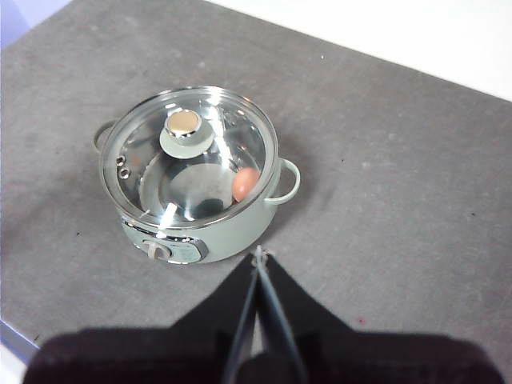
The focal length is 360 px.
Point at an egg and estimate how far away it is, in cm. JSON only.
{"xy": [246, 178], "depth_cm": 53.0}
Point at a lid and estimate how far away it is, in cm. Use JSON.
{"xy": [189, 158], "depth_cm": 44.9}
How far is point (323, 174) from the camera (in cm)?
62.3
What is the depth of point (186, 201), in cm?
57.3
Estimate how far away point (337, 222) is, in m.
0.58
